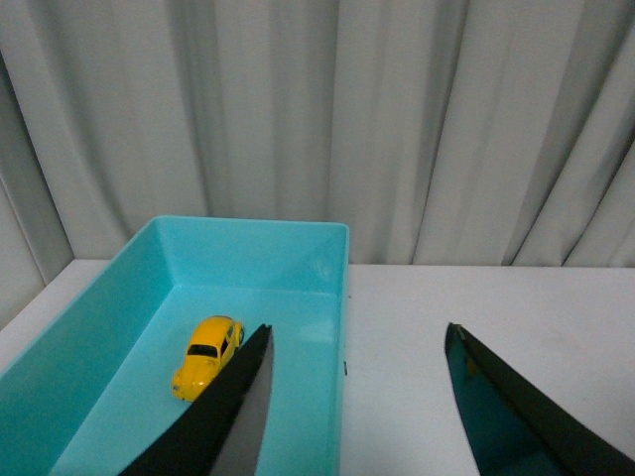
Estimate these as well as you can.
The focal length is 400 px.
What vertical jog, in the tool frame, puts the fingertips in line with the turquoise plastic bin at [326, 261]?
The up/down move of the end effector in its own frame that lines it up with the turquoise plastic bin at [326, 261] is 0.194 m down.
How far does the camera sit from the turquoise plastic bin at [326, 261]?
The camera is 0.490 m from the turquoise plastic bin at [326, 261].
